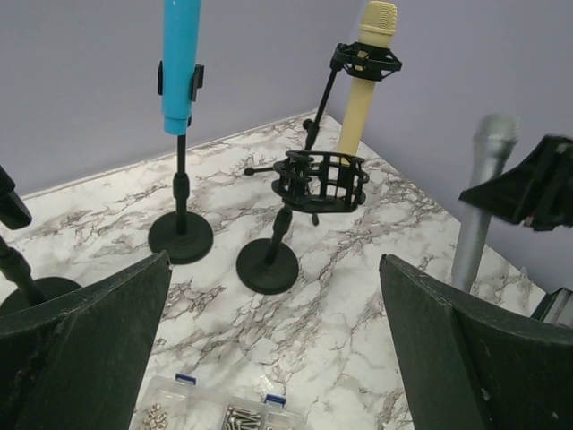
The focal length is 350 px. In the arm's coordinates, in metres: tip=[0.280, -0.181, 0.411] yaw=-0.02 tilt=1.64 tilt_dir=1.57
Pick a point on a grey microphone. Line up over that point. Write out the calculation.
Grey microphone: pixel (476, 224)
Spot straight below the gripper: below the picture
Error right in the picture ≈ 0.279 m
Error up in the picture ≈ 0.207 m
Picture right, in the arm's axes = (cos(yaw), sin(yaw)) = (cos(-0.02), sin(-0.02)) = (1.000, -0.020)
Picture up, in the arm's axes = (-sin(yaw), cos(yaw)) = (0.020, 1.000)
Move = error right × picture right + error up × picture up = 0.279 × (1.000, -0.020) + 0.207 × (0.020, 1.000) = (0.283, 0.201) m
Goal = tip + move = (0.280, -0.181) + (0.283, 0.201) = (0.563, 0.020) m
Length of the move = √(0.283² + 0.201²) = 0.347 m
Already lined up (within 0.02 m)? 0.347 ≥ 0.02, so no
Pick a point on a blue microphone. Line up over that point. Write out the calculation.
Blue microphone: pixel (182, 13)
Spot straight below the gripper: below the picture
Error right in the picture ≈ -0.097 m
Error up in the picture ≈ 0.280 m
Picture right, in the arm's axes = (cos(yaw), sin(yaw)) = (cos(-0.02), sin(-0.02)) = (1.000, -0.020)
Picture up, in the arm's axes = (-sin(yaw), cos(yaw)) = (0.020, 1.000)
Move = error right × picture right + error up × picture up = -0.097 × (1.000, -0.020) + 0.280 × (0.020, 1.000) = (-0.091, 0.282) m
Goal = tip + move = (0.280, -0.181) + (-0.091, 0.282) = (0.189, 0.101) m
Length of the move = √((-0.091)² + 0.282²) = 0.296 m
Already lined up (within 0.02 m)? 0.296 ≥ 0.02, so no
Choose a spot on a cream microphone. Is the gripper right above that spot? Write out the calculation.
Cream microphone: pixel (379, 18)
Spot straight below the gripper: below the picture
Error right in the picture ≈ 0.126 m
Error up in the picture ≈ 0.410 m
Picture right, in the arm's axes = (cos(yaw), sin(yaw)) = (cos(-0.02), sin(-0.02)) = (1.000, -0.020)
Picture up, in the arm's axes = (-sin(yaw), cos(yaw)) = (0.020, 1.000)
Move = error right × picture right + error up × picture up = 0.126 × (1.000, -0.020) + 0.410 × (0.020, 1.000) = (0.134, 0.407) m
Goal = tip + move = (0.280, -0.181) + (0.134, 0.407) = (0.414, 0.226) m
Length of the move = √(0.134² + 0.407²) = 0.428 m
Lined up (within 0.02 m)? 0.428 ≥ 0.02, so no
